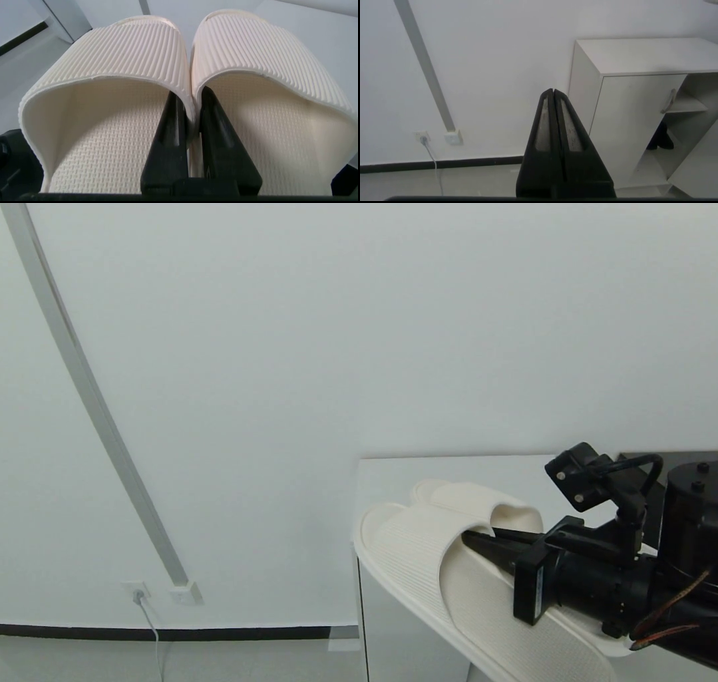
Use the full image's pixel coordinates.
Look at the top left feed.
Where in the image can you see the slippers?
[120,61]

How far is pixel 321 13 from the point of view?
0.360 metres
